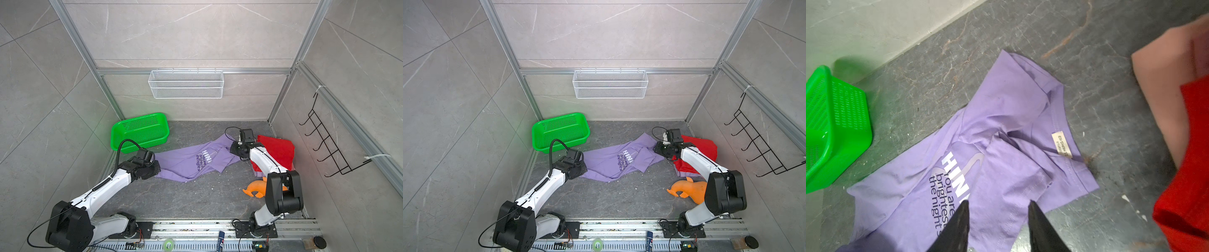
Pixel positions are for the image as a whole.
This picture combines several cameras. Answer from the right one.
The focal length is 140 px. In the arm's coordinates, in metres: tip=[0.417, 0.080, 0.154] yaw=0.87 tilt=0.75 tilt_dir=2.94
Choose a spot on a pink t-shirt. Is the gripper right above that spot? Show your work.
Pink t-shirt: pixel (1163, 87)
Spot straight below the gripper: (1033, 176)
Error right in the picture: about 0.149 m
Error up in the picture: about 0.097 m
Picture right, in the arm's axes = (cos(yaw), sin(yaw)) = (cos(0.87), sin(0.87)) = (0.645, 0.764)
Picture up, in the arm's axes = (-sin(yaw), cos(yaw)) = (-0.764, 0.645)
Move = error right * picture right + error up * picture up = 0.149 * (0.645, 0.764) + 0.097 * (-0.764, 0.645) = (0.022, 0.176) m
Target = tip + move = (0.417, 0.080) + (0.022, 0.176) = (0.439, 0.256) m
Length of the move = sqrt(0.022^2 + 0.176^2) = 0.177 m
Lined up (within 0.02 m)? 0.177 >= 0.02, so no
